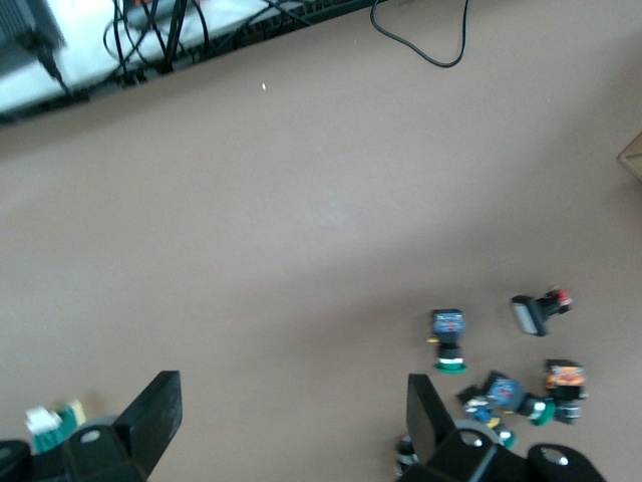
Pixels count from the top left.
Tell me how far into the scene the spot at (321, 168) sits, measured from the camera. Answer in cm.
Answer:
Roughly 52 cm from the viewpoint.
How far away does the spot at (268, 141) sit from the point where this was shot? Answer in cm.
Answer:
Estimated at 53 cm.
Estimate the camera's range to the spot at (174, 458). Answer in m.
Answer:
The spot at (174, 458) sits about 0.55 m away.
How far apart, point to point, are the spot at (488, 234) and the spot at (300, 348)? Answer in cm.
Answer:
~30 cm
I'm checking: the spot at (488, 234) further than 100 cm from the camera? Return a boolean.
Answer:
false
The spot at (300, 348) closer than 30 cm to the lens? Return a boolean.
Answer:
false
